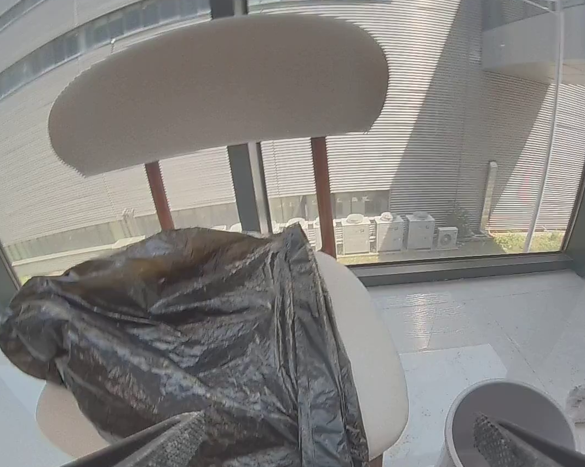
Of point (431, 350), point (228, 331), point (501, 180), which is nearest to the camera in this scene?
point (228, 331)

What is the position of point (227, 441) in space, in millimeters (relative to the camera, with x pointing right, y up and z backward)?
(-46, -130, -152)

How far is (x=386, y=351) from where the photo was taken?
0.822 feet

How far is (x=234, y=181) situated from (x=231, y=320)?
2.079 feet

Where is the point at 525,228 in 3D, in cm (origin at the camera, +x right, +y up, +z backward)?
(103.3, 5.8, -103.2)

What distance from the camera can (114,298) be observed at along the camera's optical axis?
0.266 m

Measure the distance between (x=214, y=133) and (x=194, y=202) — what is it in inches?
26.38

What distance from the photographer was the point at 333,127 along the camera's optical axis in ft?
1.259

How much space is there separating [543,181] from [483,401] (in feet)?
3.549

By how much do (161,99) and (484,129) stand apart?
105.8 cm

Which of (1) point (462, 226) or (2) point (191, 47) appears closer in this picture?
(2) point (191, 47)

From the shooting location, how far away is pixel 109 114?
1.109ft

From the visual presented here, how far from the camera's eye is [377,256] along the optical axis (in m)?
1.108

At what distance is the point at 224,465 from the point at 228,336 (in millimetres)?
128

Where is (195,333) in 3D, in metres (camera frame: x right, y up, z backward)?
(-0.098, -0.096, -0.266)

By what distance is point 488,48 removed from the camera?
788 millimetres

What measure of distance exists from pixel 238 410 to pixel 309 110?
34.0cm

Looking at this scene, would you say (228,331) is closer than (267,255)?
Yes

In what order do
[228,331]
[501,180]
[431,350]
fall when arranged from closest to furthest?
1. [228,331]
2. [431,350]
3. [501,180]

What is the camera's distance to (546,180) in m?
0.946

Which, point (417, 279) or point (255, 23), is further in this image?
point (417, 279)

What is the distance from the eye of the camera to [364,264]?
3.650 ft

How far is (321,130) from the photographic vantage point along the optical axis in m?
0.396
